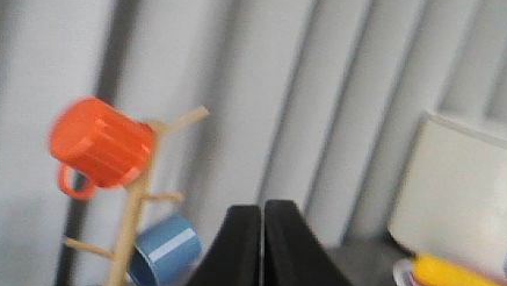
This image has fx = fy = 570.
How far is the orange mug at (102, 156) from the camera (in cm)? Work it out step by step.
True span ~ 8.5 cm
Edges: (51, 129), (137, 175)
Span in the image = sqrt((137 - 51)**2 + (175 - 129)**2) = 98 px
Depth = focal length * true span / span in the image = 570 * 8.5 / 98 = 49.4 cm
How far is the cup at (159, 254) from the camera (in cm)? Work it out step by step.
True span ~ 8.5 cm
Edges: (133, 281), (190, 224)
Span in the image = sqrt((190 - 133)**2 + (281 - 224)**2) = 81 px
Depth = focal length * true span / span in the image = 570 * 8.5 / 81 = 59.8 cm
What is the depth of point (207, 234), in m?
0.774
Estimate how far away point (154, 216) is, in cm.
72.0
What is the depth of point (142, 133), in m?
0.513
